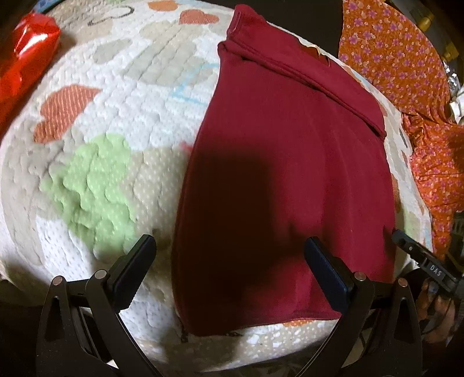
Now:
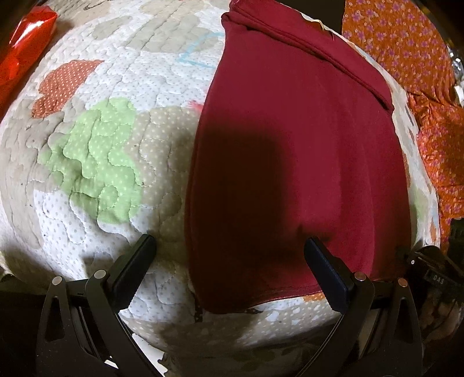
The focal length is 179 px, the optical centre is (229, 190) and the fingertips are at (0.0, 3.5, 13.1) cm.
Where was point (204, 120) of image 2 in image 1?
[194, 158]
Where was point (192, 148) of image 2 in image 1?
[181, 188]
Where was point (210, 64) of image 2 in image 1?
[203, 100]
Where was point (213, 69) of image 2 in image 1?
[205, 106]
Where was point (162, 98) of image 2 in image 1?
[155, 138]
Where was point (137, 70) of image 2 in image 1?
[133, 104]
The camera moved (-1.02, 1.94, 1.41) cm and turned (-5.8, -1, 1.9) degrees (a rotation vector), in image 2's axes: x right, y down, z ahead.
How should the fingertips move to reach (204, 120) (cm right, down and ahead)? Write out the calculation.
Match in image 1: (194, 158)
Lens distortion: too large to triangulate
Estimated depth ≈ 13.7 cm
Right of the camera ≈ -2.0 cm
Down from the camera ≈ -5.8 cm
Offset = (right, down, depth) − fingertips = (-2.0, -5.8, 13.7) − (0.0, 3.5, 13.1) = (-2.0, -9.3, 0.6) cm
Between the fingers? no
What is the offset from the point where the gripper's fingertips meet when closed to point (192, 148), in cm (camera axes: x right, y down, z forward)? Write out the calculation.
Match in image 1: (181, 188)
Lens distortion: too large to triangulate
Estimated depth ≈ 13.6 cm
Right of the camera ≈ -2.9 cm
Down from the camera ≈ -3.4 cm
Offset = (right, down, depth) − fingertips = (-2.9, -3.4, 13.6) − (0.0, 3.5, 13.1) = (-2.9, -6.9, 0.5) cm
Between the fingers? no
